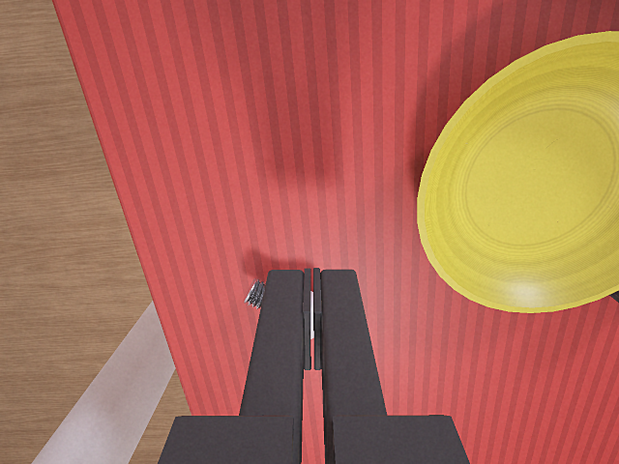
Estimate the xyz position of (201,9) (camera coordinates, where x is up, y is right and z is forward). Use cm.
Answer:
(8.6, -4.1, 13.5)

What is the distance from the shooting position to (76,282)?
1.31 metres

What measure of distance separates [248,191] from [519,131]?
4.72 inches

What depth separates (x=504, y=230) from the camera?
16.5cm

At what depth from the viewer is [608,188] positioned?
0.506ft

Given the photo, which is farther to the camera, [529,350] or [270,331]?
[529,350]

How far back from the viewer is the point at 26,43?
0.98 metres

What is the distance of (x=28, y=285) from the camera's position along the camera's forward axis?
1.32m

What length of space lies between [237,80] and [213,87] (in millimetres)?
11

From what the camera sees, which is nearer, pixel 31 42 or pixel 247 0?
pixel 247 0

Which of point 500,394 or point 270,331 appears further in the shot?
point 500,394

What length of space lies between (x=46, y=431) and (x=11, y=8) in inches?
69.66

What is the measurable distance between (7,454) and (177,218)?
2.42 meters

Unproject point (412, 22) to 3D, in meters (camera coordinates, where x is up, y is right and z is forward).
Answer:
(0.080, 0.039, 0.135)

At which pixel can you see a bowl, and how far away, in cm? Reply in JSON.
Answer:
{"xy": [530, 183], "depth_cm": 15.5}

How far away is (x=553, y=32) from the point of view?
0.13 m

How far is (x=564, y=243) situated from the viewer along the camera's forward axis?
0.541 ft

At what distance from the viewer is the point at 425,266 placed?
0.587 feet
